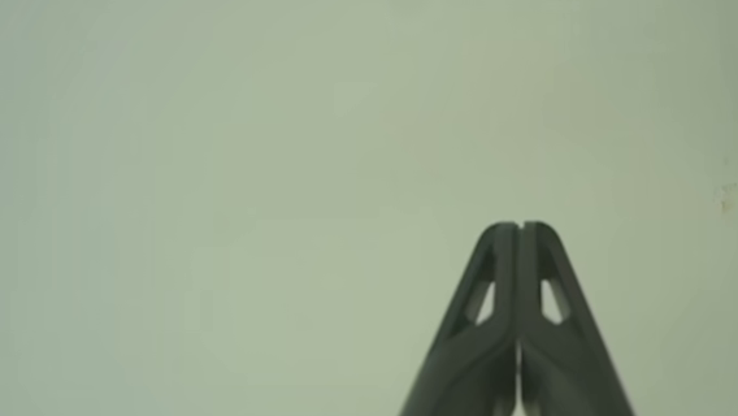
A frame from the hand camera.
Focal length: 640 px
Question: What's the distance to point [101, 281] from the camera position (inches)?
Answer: 25.4 inches

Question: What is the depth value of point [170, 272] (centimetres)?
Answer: 63.8 centimetres

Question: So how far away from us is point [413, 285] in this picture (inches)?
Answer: 24.7 inches

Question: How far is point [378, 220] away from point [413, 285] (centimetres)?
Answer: 7.7 centimetres

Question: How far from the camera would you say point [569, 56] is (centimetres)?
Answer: 51.6 centimetres

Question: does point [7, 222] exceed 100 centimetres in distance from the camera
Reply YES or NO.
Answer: NO

